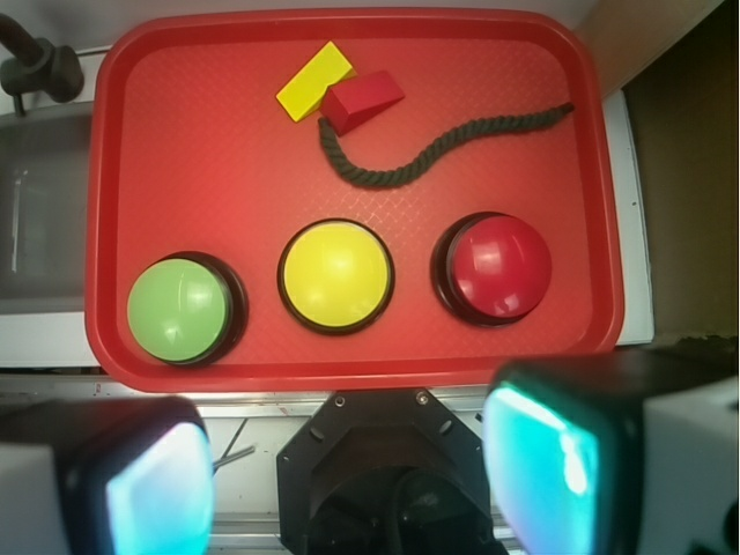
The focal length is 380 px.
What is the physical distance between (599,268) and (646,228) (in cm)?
7.0

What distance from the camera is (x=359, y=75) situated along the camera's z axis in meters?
0.312

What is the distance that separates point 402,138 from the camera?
30.6 cm

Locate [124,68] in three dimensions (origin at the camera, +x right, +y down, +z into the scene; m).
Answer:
(-0.194, -0.183, 0.307)

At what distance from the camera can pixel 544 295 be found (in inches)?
10.65

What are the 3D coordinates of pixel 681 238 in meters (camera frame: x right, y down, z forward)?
(0.257, -0.034, 0.277)

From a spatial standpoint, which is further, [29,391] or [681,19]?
[29,391]

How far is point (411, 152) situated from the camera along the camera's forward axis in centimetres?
30.6

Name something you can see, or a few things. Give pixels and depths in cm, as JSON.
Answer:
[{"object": "yellow block", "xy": [312, 81], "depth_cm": 29.5}, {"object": "red block", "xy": [361, 100], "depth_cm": 29.1}, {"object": "green button", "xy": [179, 311], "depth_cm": 25.0}, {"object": "yellow button", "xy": [334, 274], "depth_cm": 25.9}, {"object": "red button", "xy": [500, 265], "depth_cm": 26.4}]

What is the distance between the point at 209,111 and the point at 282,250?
13.2cm

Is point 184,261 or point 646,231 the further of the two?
point 646,231

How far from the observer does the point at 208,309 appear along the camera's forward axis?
25.3 centimetres

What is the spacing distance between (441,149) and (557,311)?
0.157 metres

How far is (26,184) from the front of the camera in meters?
0.306

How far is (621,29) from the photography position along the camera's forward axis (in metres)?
0.259

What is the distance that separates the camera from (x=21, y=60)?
0.276m

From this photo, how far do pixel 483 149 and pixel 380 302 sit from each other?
0.507 ft

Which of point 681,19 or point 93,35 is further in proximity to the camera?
point 93,35
